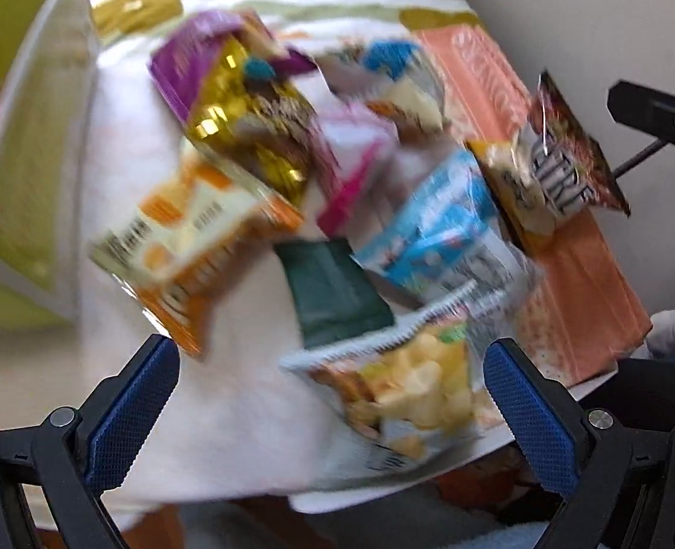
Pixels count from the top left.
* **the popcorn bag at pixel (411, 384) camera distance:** 17.1 cm
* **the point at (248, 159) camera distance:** 22.6 cm
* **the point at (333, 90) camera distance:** 27.4 cm
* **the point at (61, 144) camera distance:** 20.0 cm
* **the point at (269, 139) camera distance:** 22.3 cm
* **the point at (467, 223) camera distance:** 20.7 cm
